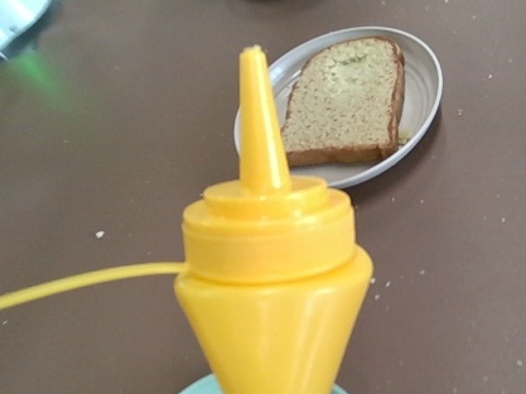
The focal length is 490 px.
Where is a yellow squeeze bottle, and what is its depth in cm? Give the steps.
Location: (273, 283)
Edges: (196, 332), (371, 271)
Apparent size = sqrt((371 - 196)^2 + (332 - 271)^2) = 185 px
Actual size ≈ 4.1 cm
Distance from the camera = focal length * actual size / apparent size = 490 * 4.1 / 185 = 10.9 cm
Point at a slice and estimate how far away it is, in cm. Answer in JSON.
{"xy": [346, 100], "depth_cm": 44.3}
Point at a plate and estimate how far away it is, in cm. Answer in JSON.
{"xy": [424, 72], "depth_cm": 43.8}
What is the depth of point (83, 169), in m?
0.561
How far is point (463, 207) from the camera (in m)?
0.376
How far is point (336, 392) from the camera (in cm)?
31.3
